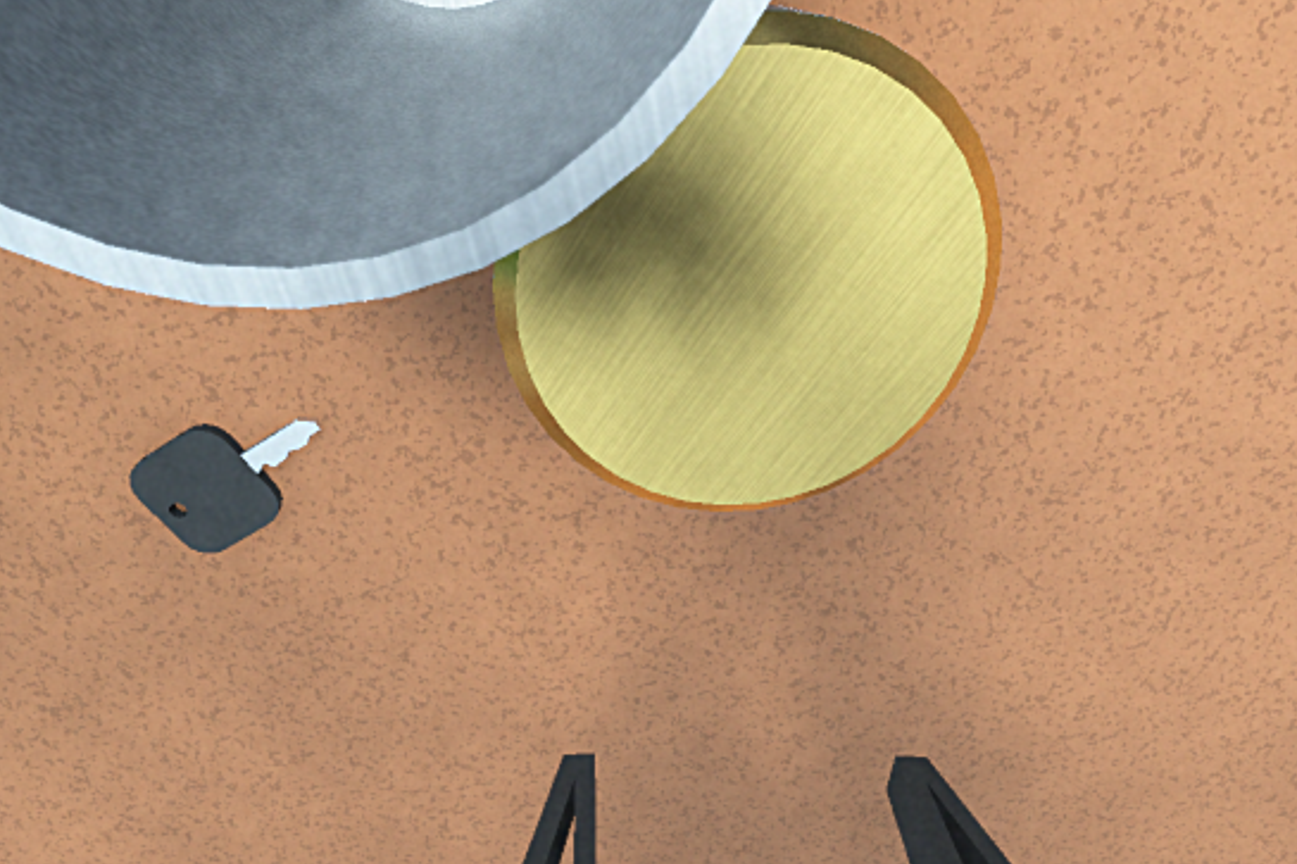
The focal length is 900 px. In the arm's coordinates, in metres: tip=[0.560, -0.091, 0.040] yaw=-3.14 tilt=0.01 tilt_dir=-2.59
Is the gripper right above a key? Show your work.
Key: pixel (215, 484)
Going straight down, the gripper lands at: (685, 476)
Offset right in the picture ≈ -0.101 m
Offset up in the picture ≈ -0.021 m
Picture right, in the arm's axes = (cos(yaw), sin(yaw)) = (cos(-3.14), sin(-3.14)) = (-1.000, -0.002)
Picture up, in the arm's axes = (-sin(yaw), cos(yaw)) = (0.002, -1.000)
Move = offset right × picture right + offset up × picture up = -0.101 × (-1.000, -0.002) + (-0.021) × (0.002, -1.000) = (0.101, 0.021) m
Target = tip + move = (0.560, -0.091) + (0.101, 0.021) = (0.661, -0.070) m
Distance to move = √(0.101² + 0.021²) = 0.103 m
Lined up (within 0.02 m)? 0.103 ≥ 0.02, so no
